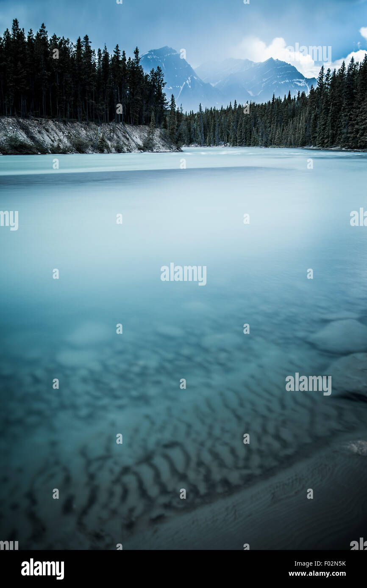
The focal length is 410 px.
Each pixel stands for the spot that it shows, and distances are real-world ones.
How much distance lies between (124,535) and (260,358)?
8.52 ft

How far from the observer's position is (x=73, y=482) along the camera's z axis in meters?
3.01

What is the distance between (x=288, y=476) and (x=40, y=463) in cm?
191

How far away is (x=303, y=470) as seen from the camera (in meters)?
3.14

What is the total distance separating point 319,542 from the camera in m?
2.62

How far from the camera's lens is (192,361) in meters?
4.70

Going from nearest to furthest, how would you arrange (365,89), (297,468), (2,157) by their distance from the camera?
(297,468) < (2,157) < (365,89)

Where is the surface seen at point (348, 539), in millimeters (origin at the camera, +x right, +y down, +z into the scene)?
(1055, 1573, 2633)

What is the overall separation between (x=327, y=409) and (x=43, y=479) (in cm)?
255

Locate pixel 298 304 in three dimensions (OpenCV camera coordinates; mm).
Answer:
(1782, 160, 6344)

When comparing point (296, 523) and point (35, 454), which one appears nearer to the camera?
point (296, 523)

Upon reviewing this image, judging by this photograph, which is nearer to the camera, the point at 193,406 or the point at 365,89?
the point at 193,406

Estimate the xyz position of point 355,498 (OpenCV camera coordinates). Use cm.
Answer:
(122, 145, 291)

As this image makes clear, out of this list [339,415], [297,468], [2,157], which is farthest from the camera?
[2,157]

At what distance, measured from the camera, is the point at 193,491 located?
2939mm

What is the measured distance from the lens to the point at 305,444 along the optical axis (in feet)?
11.2

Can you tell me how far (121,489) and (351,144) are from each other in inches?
3295

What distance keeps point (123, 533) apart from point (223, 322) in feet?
11.1

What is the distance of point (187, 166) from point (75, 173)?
44.2ft

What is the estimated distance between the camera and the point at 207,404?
3.93 meters

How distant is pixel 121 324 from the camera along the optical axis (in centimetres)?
569

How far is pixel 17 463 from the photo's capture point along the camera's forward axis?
319cm
